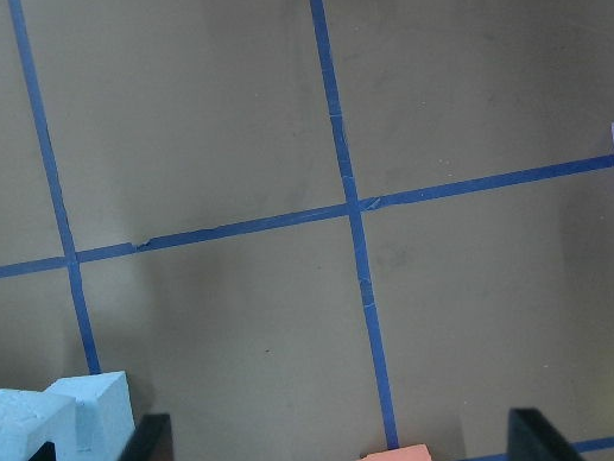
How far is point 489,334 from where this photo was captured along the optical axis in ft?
1.540

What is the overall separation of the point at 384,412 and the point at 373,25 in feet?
1.062

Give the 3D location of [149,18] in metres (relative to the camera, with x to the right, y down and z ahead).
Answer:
(-0.128, -0.172, 0.443)

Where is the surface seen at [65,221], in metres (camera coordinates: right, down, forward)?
(-0.206, -0.008, 0.467)

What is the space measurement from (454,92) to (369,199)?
0.355 feet

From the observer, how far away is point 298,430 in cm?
48.6

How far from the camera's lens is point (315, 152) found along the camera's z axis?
453 mm

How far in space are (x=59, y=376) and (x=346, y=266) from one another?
0.889 ft

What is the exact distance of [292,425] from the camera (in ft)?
1.592

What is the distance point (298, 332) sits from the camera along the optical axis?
1.555 feet

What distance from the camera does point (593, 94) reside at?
1.447 ft

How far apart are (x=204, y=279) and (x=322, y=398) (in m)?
0.145

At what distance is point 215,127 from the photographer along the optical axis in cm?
45.3

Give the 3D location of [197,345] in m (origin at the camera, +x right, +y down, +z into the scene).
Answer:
(-0.095, 0.099, 0.478)

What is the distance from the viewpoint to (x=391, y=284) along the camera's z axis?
1.529ft

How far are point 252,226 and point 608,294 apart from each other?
0.301 meters

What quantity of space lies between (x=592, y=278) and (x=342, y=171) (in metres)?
0.224

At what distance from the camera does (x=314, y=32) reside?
44.1cm
